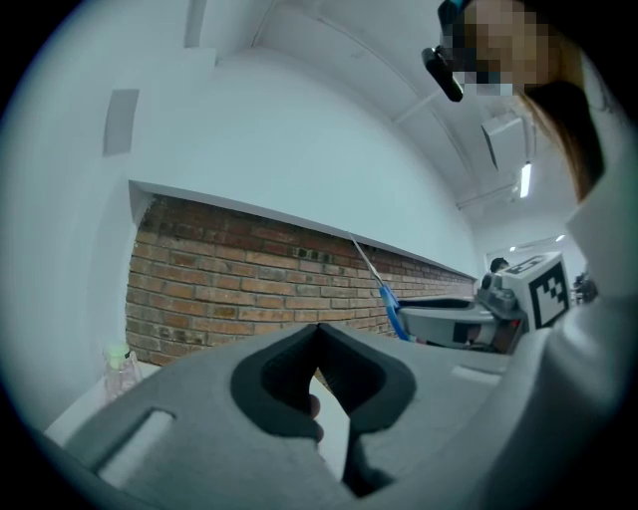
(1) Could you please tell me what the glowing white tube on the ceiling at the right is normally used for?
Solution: Lighting the room
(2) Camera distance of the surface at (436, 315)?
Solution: 12.3 cm
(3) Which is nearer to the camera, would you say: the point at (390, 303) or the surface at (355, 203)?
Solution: the point at (390, 303)
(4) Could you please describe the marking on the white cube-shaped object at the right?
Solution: A black-and-white square marker pattern
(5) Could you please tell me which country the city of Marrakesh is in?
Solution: Marrakesh is in Morocco.
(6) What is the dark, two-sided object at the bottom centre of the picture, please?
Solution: Gripper jaws
